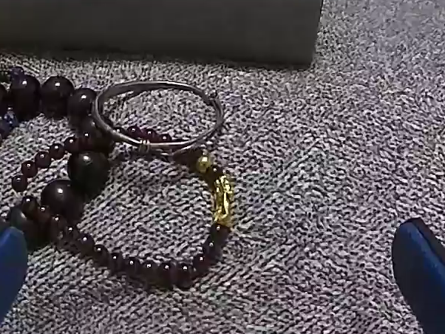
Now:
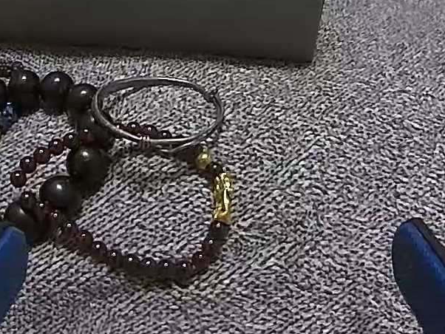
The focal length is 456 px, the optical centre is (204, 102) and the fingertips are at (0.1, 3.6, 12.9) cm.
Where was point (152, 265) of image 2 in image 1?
[153, 268]
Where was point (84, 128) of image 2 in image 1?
[85, 133]
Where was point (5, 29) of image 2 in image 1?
[6, 34]
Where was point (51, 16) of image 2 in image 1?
[51, 21]
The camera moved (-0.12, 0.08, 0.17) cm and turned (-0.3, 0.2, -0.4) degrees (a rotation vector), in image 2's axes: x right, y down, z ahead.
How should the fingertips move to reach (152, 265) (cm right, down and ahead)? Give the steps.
Match in image 1: (153, 268)
Lens distortion: too large to triangulate
Estimated depth ≈ 13.5 cm
Right of the camera ≈ -1.6 cm
Down from the camera ≈ 5.1 cm
From the fingertips = (right, down, depth) - fingertips = (-1.6, 5.1, 13.5) - (0.1, 3.6, 12.9) = (-1.7, 1.5, 0.6) cm
If I closed now, would that point be between the fingertips? maybe
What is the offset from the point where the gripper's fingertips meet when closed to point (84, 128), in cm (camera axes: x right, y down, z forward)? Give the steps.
Match in image 1: (85, 133)
Lens distortion: small
Corrected for the turn = (85, 133) rotated by (0.3, -0.2, 0.4) degrees = (83, 130)
Parallax in y = 130 - 128 = 2 px, too small to triangulate
Estimated depth ≈ 16.1 cm
Right of the camera = (x - centre x) · depth / focal length = (84 - 204) · 16.1 / 456 = -4.2 cm
Down from the camera = (y - centre y) · depth / focal length = (128 - 102) · 16.1 / 456 = 0.9 cm
From the fingertips = (right, down, depth) - fingertips = (-4.2, 0.9, 16.1) - (0.1, 3.6, 12.9) = (-4.3, -2.7, 3.2) cm
If I closed now, would that point be between the fingertips? no
